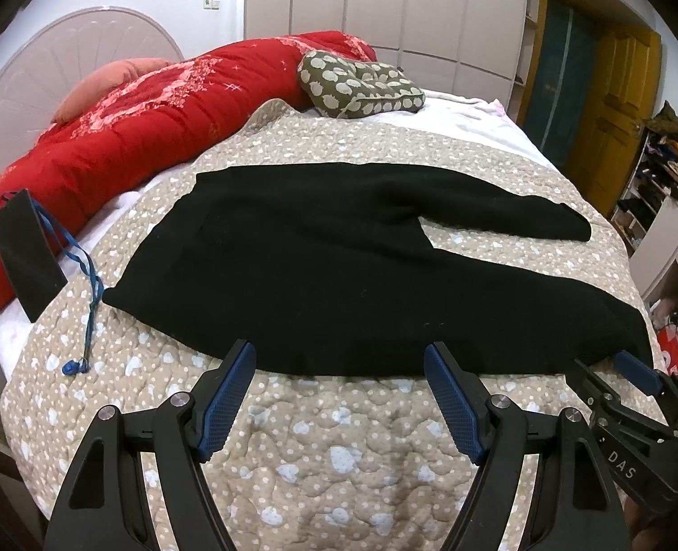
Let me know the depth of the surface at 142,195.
Maybe 11.6 inches.
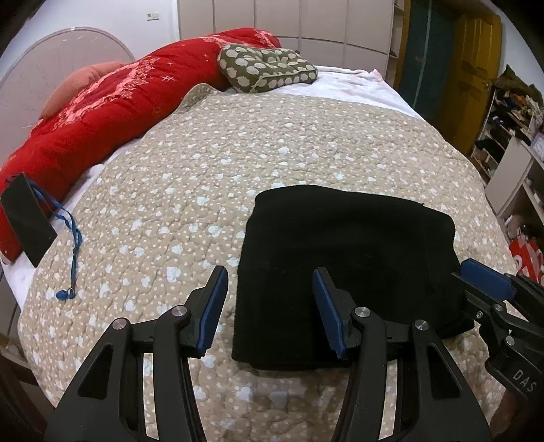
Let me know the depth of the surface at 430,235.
Maybe 5.8 inches.
